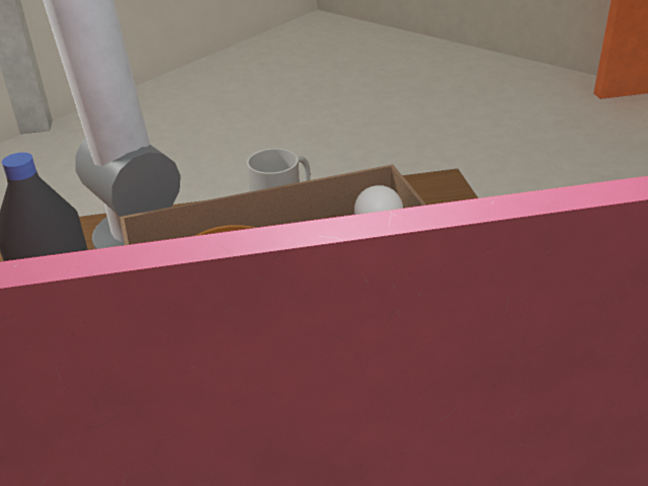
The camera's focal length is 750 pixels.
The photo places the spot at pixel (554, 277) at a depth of 37.8 centimetres.
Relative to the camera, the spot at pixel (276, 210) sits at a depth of 108.3 centimetres.
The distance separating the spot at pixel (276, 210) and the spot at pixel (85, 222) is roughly 35.5 centimetres.
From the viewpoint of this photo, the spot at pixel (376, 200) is 99.1 centimetres away.
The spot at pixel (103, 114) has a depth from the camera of 98.7 centimetres.
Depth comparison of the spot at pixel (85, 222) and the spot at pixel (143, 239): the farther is the spot at pixel (85, 222).
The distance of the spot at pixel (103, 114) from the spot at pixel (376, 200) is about 37.8 centimetres.
